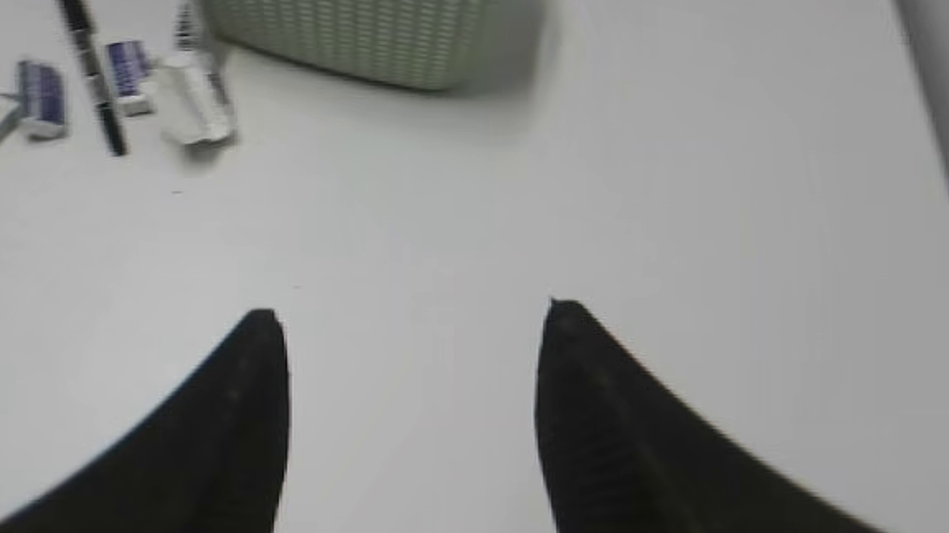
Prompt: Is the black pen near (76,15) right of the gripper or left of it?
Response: It's left for the black pen near (76,15).

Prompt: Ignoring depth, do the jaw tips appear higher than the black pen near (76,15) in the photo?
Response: No.

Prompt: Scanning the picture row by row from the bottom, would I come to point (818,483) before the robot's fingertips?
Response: Yes.

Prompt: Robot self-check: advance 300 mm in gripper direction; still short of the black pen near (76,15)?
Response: Yes.

